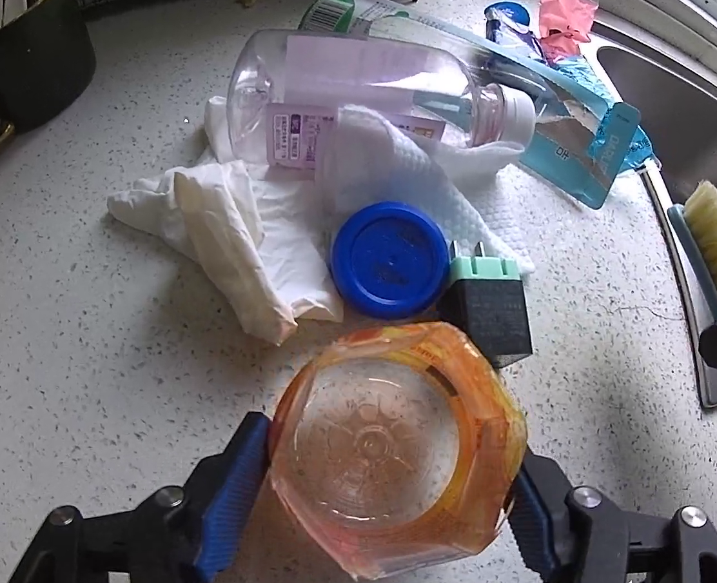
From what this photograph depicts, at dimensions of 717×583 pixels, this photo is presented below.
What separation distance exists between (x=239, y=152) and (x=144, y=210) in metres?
0.050

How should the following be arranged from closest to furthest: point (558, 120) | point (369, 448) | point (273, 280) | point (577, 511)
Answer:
point (577, 511) < point (369, 448) < point (273, 280) < point (558, 120)

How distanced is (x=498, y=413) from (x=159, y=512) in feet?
0.245

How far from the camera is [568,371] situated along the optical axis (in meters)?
0.157

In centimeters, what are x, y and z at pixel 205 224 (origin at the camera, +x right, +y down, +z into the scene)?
(-5.1, -2.3, 12.5)

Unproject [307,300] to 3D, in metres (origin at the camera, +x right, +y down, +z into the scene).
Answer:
(-0.017, 0.003, 0.134)

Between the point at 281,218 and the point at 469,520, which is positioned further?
the point at 281,218

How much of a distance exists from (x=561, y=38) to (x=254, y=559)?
390 mm

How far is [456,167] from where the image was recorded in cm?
15.4

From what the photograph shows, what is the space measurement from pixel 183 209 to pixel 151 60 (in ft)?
0.588

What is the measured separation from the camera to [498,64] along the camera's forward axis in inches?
7.97

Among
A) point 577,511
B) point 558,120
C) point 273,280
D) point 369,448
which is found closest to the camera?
point 577,511

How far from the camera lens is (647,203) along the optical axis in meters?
0.204

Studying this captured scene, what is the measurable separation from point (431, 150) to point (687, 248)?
108 millimetres

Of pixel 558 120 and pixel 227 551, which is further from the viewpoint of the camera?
pixel 558 120

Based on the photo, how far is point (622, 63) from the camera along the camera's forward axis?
1.057ft

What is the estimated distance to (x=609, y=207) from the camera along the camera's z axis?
0.644 ft

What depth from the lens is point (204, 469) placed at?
81mm

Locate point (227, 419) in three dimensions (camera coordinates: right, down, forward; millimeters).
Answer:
(-50, 48, 140)

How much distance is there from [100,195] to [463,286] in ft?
0.600

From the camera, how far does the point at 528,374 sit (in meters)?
0.155

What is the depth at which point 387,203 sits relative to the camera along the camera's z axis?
14.1 centimetres

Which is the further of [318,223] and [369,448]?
[318,223]
